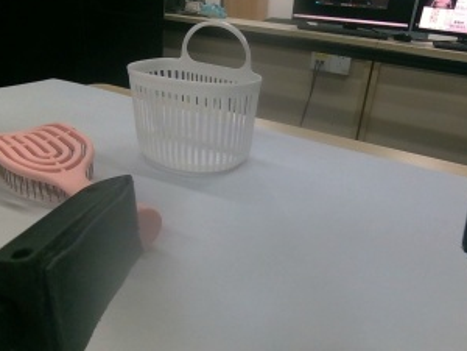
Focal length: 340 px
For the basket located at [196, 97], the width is 126 mm.
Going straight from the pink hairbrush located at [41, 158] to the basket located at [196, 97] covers 140 mm.
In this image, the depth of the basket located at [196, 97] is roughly 304 mm.
